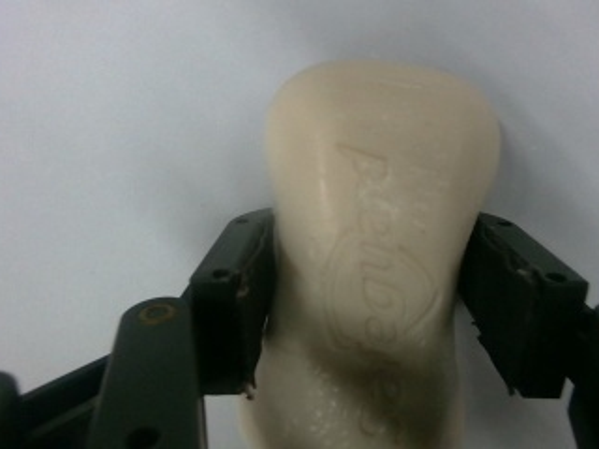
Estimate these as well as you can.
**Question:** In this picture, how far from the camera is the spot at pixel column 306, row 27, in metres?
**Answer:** 0.107

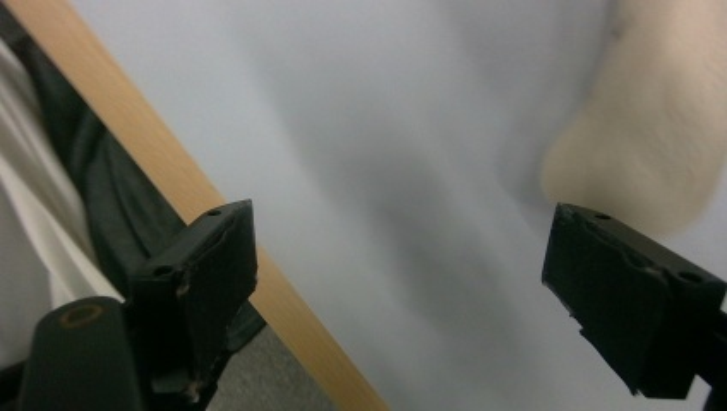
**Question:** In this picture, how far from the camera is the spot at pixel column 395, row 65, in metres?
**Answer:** 0.137

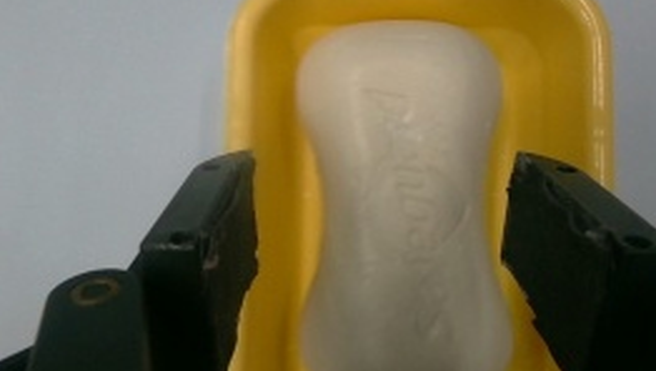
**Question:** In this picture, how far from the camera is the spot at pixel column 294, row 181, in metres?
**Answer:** 0.148

